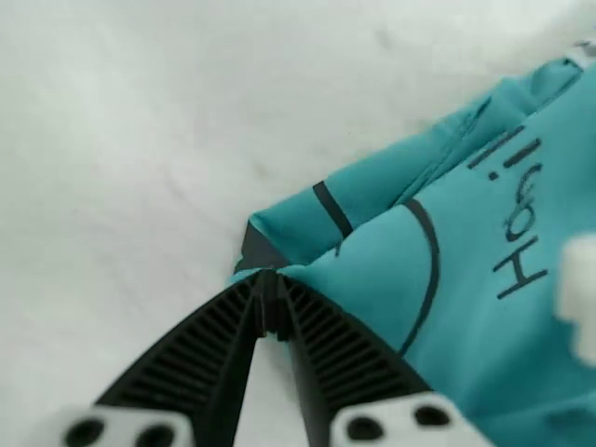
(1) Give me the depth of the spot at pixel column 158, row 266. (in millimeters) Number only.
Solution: 158
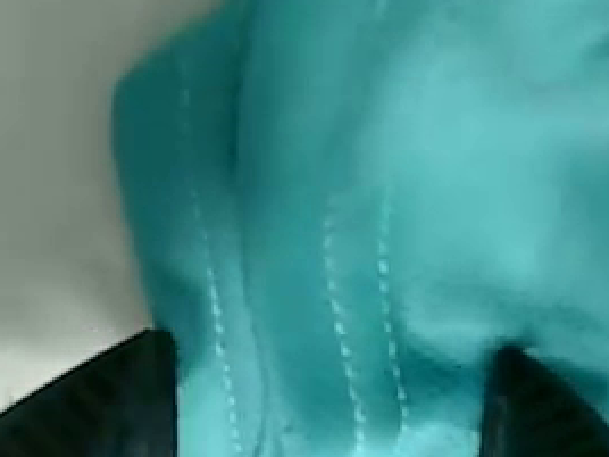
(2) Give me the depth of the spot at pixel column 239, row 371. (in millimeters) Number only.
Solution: 117
